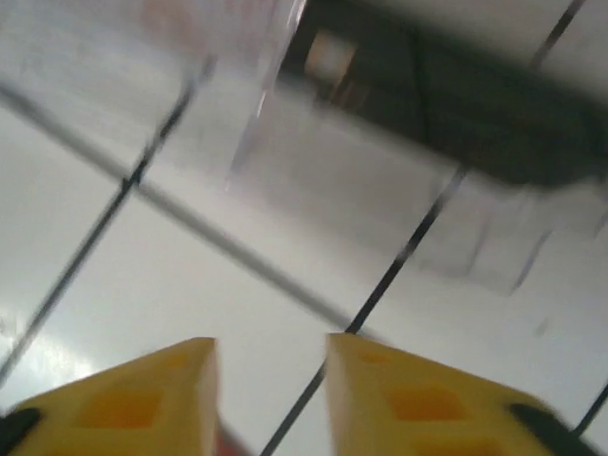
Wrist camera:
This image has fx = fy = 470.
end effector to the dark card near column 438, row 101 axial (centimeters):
10.2
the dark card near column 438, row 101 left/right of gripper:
right
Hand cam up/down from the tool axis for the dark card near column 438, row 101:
up
